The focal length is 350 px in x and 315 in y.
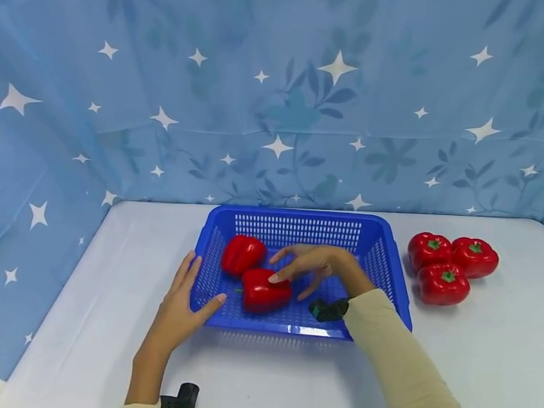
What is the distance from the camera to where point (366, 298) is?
469 millimetres

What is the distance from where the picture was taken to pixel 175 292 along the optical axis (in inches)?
21.30

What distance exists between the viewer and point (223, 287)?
664 millimetres

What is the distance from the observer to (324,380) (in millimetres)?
556

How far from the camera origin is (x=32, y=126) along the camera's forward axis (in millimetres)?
532

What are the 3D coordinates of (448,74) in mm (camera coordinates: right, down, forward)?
(283, -232, 555)

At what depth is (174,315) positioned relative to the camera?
504 mm

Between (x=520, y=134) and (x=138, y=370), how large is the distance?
0.76 m

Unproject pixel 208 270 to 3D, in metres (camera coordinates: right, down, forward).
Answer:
(-0.114, 0.130, 0.626)

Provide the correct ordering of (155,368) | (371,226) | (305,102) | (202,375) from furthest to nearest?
(371,226)
(305,102)
(202,375)
(155,368)

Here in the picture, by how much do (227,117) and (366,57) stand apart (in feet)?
0.88

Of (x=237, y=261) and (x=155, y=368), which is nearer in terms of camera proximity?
(x=155, y=368)

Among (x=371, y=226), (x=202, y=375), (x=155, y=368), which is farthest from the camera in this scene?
(x=371, y=226)

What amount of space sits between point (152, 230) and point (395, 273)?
520 mm

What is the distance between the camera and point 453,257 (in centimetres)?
63.9

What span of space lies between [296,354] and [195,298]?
0.642ft

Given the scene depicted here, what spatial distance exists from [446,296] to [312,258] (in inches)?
9.49

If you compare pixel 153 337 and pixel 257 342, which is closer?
pixel 153 337

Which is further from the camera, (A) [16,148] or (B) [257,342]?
(B) [257,342]

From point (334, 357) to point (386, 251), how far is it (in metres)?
0.21

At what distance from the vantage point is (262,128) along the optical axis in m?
0.68

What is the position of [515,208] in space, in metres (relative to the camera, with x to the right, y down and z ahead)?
(0.530, 0.009, 0.779)

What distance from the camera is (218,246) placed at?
68.5cm
